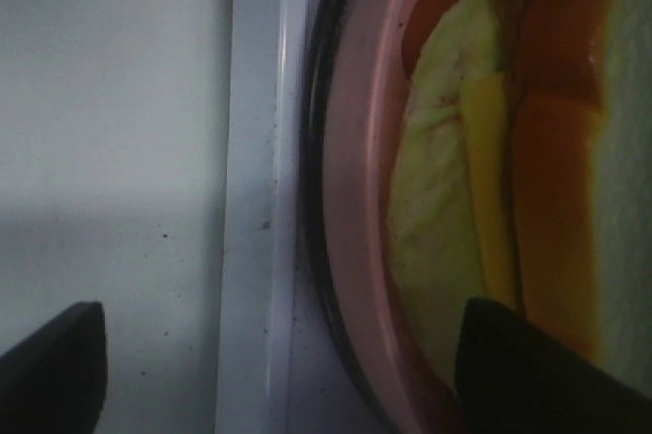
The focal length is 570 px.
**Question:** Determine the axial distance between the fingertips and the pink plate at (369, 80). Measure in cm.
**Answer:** 2.4cm

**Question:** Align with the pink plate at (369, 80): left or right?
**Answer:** right

